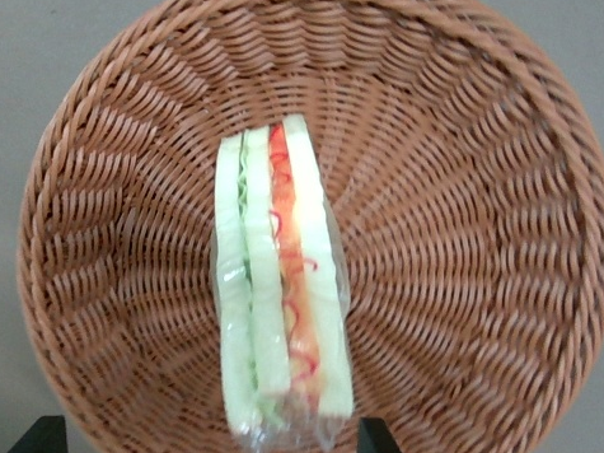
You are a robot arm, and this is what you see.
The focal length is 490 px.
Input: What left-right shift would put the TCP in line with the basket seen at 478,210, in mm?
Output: 137 millimeters right
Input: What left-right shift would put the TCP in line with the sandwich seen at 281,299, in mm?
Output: 24 millimeters right
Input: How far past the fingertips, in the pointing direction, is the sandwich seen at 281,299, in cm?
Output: 3.4 centimeters
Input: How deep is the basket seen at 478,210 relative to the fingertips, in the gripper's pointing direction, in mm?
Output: 118 millimeters
